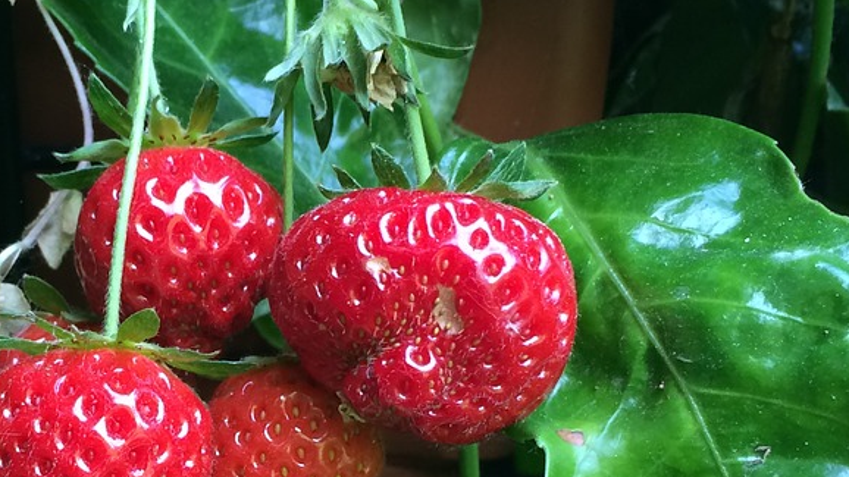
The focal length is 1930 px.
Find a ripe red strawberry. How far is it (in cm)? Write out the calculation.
Position in the image: (428, 308)
Endpoints: (276, 267), (570, 350)
Size in the image = sqrt((570 - 276)^2 + (350 - 267)^2) = 305 px
Actual size: about 3.6 cm
Depth = focal length * actual size / size in the image = 1930 * 3.6 / 305 = 22.8 cm
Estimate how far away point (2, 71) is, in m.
0.331
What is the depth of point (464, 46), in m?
0.316
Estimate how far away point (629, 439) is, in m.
0.257
